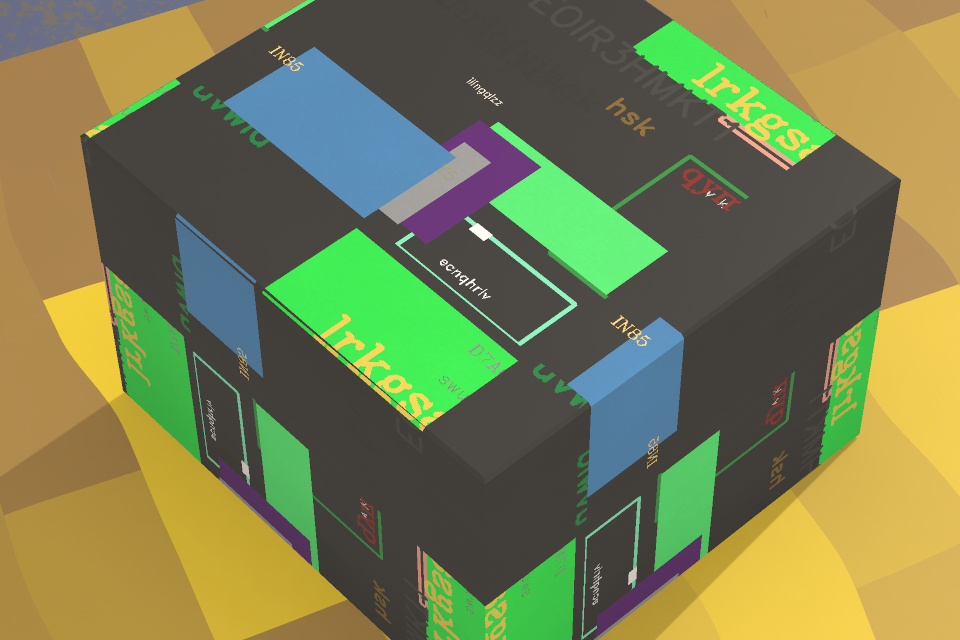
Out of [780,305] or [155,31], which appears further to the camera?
[155,31]

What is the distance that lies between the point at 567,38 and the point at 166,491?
13.7 centimetres

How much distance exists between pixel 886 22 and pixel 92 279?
0.22m

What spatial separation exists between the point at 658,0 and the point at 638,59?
0.14 meters

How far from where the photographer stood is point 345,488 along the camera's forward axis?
54.8 centimetres

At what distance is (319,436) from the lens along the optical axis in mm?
543

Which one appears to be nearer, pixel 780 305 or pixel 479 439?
pixel 479 439

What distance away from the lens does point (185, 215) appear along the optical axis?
0.54 metres

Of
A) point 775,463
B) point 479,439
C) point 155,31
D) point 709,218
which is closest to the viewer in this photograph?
point 479,439

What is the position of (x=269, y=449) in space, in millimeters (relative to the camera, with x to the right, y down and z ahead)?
(-45, 28, 568)

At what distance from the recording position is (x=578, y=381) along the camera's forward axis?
0.51 metres

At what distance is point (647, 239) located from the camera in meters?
0.54

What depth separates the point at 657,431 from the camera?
0.53 m

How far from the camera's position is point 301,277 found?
529 mm

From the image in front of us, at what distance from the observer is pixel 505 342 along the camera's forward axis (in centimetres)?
51.7

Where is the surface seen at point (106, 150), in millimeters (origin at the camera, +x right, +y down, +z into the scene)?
(-78, -35, 552)

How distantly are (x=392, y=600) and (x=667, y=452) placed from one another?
68 mm

